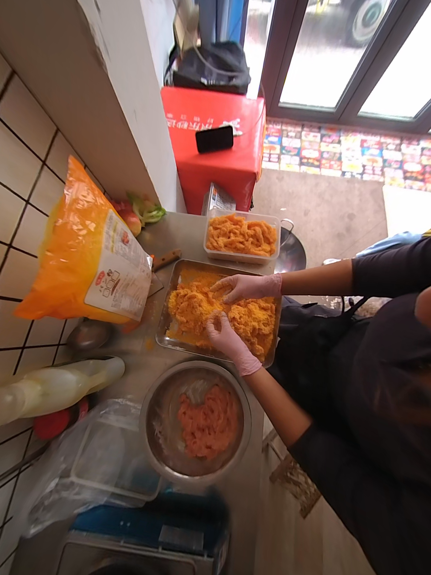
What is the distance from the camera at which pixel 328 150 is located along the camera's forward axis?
6.091 feet

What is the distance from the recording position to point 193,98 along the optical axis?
87.4 centimetres

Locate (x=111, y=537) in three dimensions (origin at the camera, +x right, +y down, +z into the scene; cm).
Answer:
(-22.9, 54.9, 41.6)

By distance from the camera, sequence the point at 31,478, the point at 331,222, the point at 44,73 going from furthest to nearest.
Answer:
the point at 331,222, the point at 31,478, the point at 44,73

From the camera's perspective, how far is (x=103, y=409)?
532mm

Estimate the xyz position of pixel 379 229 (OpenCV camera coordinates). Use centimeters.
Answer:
(140.5, -50.0, 162.6)

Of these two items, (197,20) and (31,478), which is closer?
(31,478)

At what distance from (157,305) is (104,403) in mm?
309

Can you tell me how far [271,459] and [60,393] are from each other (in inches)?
54.91

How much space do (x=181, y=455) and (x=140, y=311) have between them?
40.5cm

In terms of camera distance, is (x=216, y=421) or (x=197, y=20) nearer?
(x=216, y=421)

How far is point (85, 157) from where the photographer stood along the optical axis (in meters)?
0.519

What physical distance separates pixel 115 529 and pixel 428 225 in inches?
117.03

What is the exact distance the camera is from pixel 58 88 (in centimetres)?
37.2

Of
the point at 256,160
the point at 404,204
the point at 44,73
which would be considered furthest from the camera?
the point at 404,204

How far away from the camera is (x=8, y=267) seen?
38.6 centimetres

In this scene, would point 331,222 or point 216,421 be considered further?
point 331,222

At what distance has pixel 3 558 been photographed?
475 millimetres

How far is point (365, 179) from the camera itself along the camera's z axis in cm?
182.7

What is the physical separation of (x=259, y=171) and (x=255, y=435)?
997 millimetres

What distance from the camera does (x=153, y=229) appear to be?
71.5 centimetres

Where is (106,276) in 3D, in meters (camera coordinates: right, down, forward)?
(-0.219, -0.023, 0.382)

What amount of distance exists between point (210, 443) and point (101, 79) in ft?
2.752
